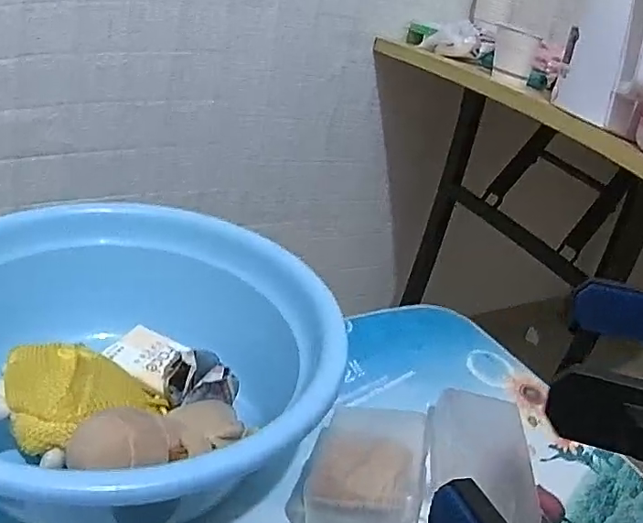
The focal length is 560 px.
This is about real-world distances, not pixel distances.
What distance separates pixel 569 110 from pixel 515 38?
14.8cm

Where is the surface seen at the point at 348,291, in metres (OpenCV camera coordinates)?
(0.057, 0.063, 1.203)

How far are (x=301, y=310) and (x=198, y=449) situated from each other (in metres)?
0.116

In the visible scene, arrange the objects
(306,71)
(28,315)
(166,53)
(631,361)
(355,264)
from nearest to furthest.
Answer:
1. (28,315)
2. (166,53)
3. (306,71)
4. (355,264)
5. (631,361)

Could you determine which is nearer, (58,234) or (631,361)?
(58,234)

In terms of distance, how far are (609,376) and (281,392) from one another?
0.211 m

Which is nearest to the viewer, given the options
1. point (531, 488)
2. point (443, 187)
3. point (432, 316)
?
point (531, 488)

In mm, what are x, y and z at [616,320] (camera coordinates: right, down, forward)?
(109, 18, 184)

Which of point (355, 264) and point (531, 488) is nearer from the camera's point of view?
point (531, 488)

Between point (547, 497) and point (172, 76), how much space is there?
720 millimetres

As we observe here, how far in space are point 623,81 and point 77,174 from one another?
760 millimetres

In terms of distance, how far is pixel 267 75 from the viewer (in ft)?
2.835

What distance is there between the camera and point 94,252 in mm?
369

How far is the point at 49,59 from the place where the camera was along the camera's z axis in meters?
0.671

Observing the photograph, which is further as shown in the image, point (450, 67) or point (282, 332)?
point (450, 67)

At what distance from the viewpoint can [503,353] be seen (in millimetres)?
499

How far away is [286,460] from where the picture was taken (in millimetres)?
329

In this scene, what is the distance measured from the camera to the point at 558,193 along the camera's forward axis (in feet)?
4.623

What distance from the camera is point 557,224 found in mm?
1479

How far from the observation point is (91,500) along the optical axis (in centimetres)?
17.0

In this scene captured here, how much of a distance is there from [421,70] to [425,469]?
0.859 m

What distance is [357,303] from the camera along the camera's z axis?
123.8cm

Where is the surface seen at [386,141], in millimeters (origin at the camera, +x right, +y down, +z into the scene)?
(129, -227, 1056)
